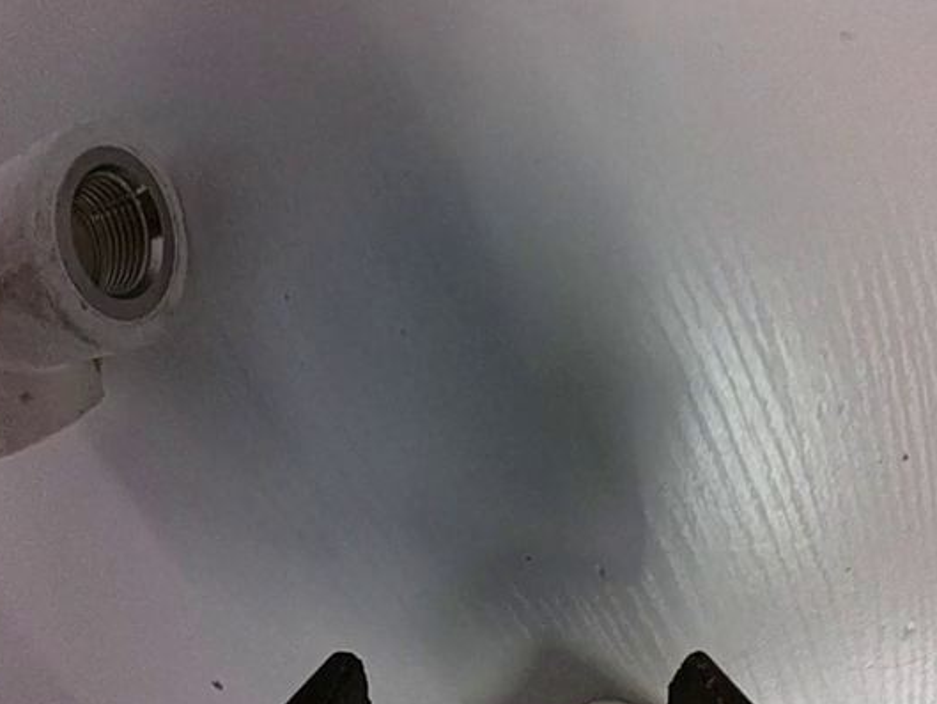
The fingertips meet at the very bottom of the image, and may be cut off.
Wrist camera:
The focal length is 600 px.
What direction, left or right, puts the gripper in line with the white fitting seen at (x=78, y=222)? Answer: left
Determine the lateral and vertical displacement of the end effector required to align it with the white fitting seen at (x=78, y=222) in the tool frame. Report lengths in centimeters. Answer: left 6.6 centimeters, up 7.7 centimeters
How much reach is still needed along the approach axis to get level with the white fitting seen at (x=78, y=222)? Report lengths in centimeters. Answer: 1.0 centimeters
